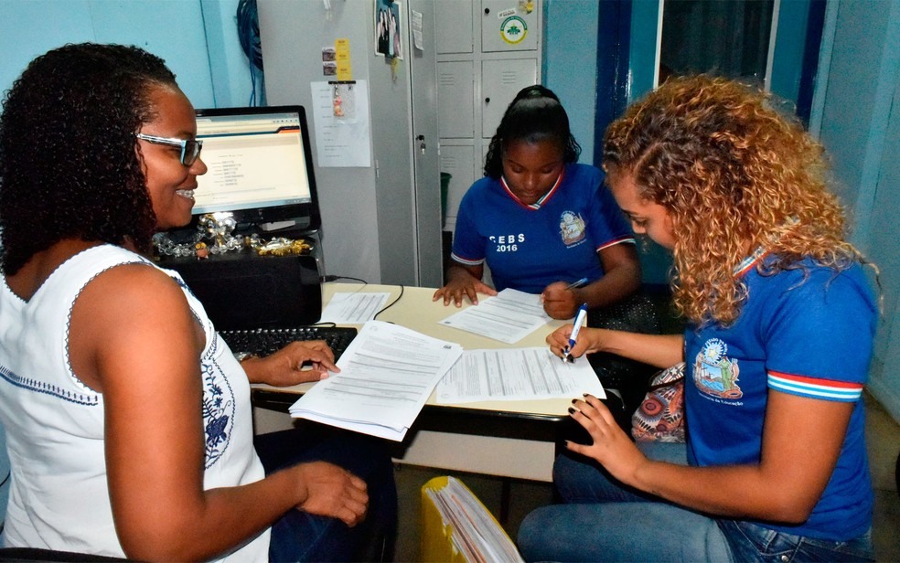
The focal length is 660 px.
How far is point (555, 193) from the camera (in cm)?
176.3
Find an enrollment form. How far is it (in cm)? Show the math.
Location: (380, 381)
Edges: (297, 418), (453, 343)
Size in pixels = sqrt((453 - 297)^2 + (418 - 343)^2) = 173 px
Physical size: about 30.3 cm
Depth = focal length * physical size / size in pixels = 660 * 30.3 / 173 = 115.6 cm
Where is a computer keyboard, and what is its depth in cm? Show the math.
Location: (286, 337)
Edges: (224, 339), (356, 334)
Size in pixels = sqrt((356 - 224)^2 + (339 - 334)^2) = 132 px
Physical size: about 26.7 cm
Depth = focal length * physical size / size in pixels = 660 * 26.7 / 132 = 133.5 cm
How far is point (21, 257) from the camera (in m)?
0.870
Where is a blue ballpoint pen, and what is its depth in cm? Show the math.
Location: (575, 330)
Edges: (563, 361), (585, 303)
Size in pixels = sqrt((585 - 563)^2 + (361 - 303)^2) = 62 px
Physical size: about 11.4 cm
Depth = focal length * physical size / size in pixels = 660 * 11.4 / 62 = 121.4 cm
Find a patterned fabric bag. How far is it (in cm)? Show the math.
Location: (661, 408)
Edges: (650, 440), (680, 362)
Size in pixels = sqrt((680 - 650)^2 + (440 - 362)^2) = 84 px
Physical size: about 16.0 cm
Depth = focal length * physical size / size in pixels = 660 * 16.0 / 84 = 125.7 cm
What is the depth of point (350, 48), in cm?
190.5
